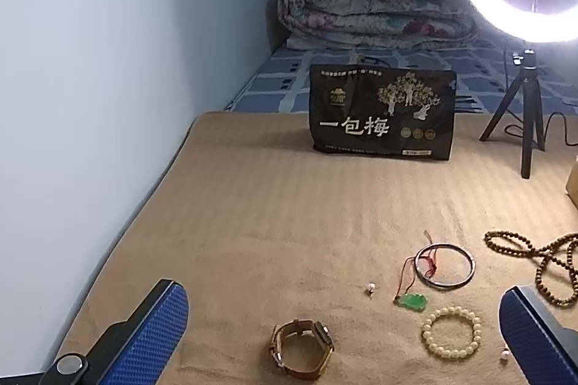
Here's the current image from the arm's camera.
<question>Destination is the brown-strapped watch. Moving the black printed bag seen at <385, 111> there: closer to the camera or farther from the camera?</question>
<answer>closer</answer>
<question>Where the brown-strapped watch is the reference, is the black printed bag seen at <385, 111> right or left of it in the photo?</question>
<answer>right</answer>
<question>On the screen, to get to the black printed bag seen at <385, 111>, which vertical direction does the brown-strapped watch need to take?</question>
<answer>up</answer>
